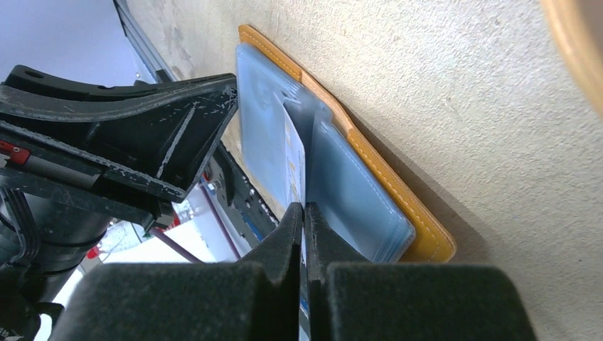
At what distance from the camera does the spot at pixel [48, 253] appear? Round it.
Around 0.17 m
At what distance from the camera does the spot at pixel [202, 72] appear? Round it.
Around 0.28 m
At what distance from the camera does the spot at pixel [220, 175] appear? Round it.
Around 0.33 m
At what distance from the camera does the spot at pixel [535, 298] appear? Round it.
Around 0.09 m
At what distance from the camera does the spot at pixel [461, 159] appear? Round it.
Around 0.10 m
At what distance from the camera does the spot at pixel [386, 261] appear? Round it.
Around 0.12 m
